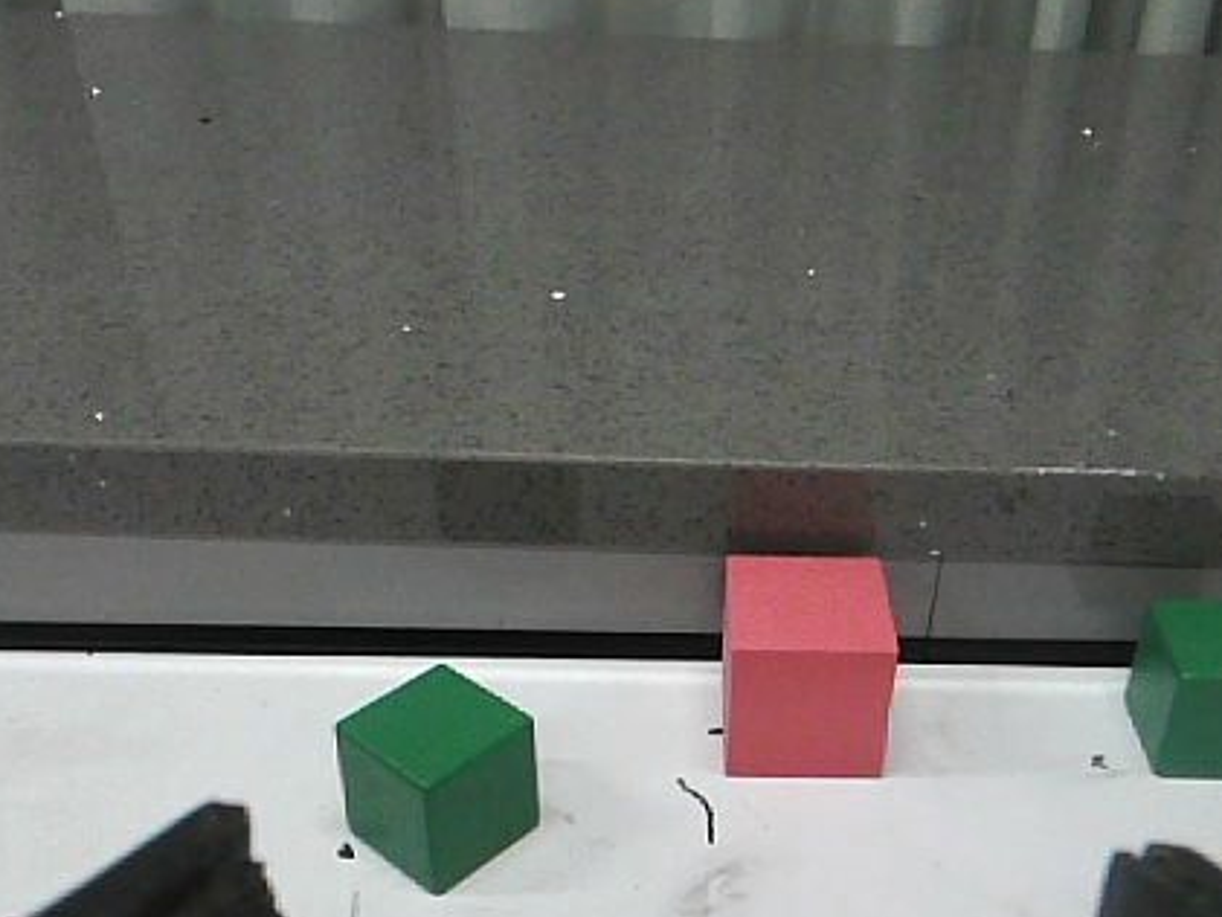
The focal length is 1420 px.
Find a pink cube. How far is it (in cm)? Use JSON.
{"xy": [808, 625], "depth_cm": 50.8}
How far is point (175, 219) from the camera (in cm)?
71.4
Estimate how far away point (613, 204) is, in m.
0.76
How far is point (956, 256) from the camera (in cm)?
70.9
